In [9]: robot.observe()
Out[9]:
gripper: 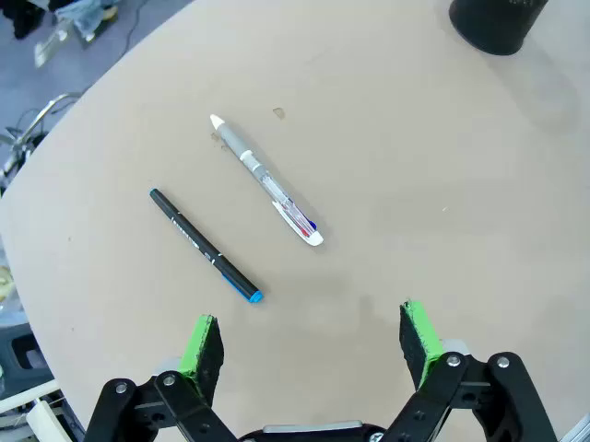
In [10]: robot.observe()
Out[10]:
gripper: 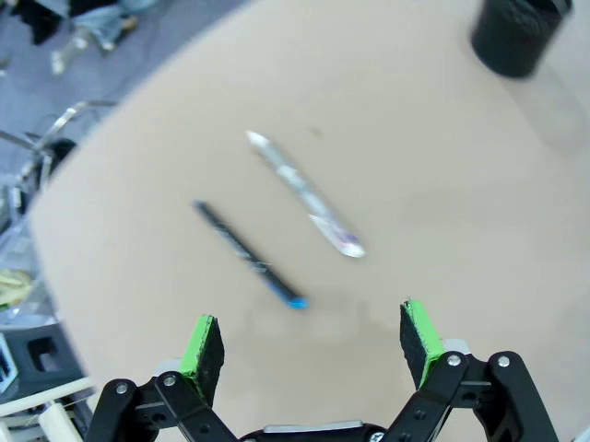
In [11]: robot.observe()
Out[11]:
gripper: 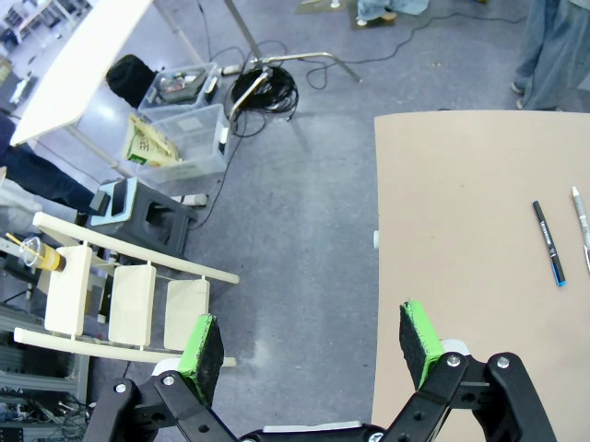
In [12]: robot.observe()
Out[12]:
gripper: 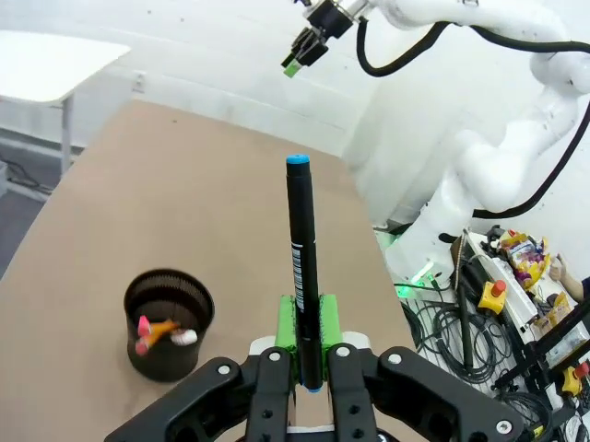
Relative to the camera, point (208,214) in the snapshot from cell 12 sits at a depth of 52.7 centimeters.
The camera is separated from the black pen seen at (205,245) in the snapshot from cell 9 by 25.9 centimeters.
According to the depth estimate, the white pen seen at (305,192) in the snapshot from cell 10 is 28.0 centimeters from the camera.
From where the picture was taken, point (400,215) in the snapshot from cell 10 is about 26.9 centimeters away.
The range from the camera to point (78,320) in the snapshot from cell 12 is 31.2 centimeters.
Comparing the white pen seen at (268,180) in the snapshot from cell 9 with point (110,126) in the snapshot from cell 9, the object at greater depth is point (110,126) in the snapshot from cell 9.
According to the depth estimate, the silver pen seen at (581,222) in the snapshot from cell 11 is 36.9 centimeters from the camera.
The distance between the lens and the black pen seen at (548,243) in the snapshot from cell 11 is 37.7 centimeters.
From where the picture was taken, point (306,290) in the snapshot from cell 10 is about 27.7 centimeters away.
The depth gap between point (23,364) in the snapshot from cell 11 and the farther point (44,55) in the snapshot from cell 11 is 255.9 centimeters.
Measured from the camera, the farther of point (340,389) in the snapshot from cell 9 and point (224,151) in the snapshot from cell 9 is point (224,151) in the snapshot from cell 9.
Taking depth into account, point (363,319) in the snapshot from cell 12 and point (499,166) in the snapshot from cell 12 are 42.4 centimeters apart.
